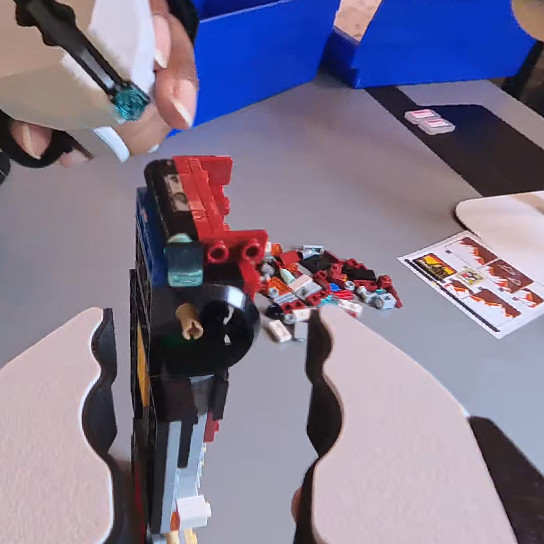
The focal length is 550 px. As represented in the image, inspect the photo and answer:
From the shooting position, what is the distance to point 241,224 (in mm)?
456

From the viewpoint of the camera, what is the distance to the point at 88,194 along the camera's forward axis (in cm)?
45.1

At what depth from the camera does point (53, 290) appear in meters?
0.36

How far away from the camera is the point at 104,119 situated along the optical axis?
159 mm

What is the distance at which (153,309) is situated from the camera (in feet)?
0.43

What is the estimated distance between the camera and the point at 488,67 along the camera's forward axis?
0.80 metres
